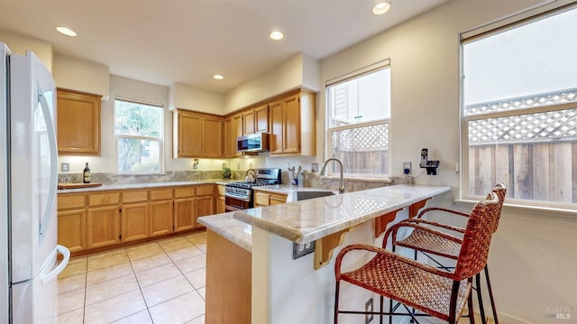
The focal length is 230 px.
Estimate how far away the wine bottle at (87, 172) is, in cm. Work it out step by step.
Endpoints: (87, 162), (86, 183)
True size ≈ 32.4 cm
Apparent size = √((87 - 86)² + (183 - 162)²) = 21 px
Depth = focal length · true size / apparent size = 230 · 32.4 / 21 = 354.9 cm
